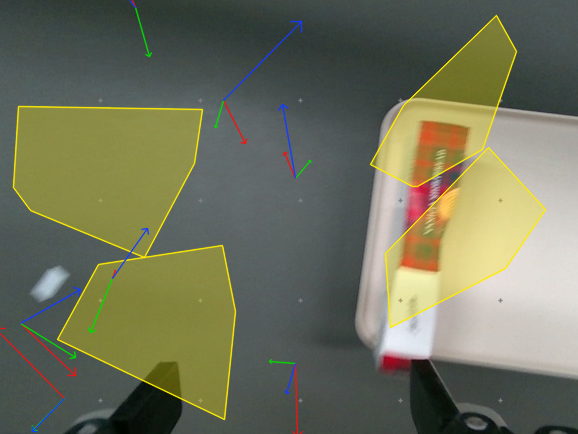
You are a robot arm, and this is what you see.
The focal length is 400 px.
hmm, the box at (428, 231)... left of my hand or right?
right

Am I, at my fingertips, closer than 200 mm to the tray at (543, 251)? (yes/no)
No.

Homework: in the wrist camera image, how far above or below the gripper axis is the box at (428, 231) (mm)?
up: 32

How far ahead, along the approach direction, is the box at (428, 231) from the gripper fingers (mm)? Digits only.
147

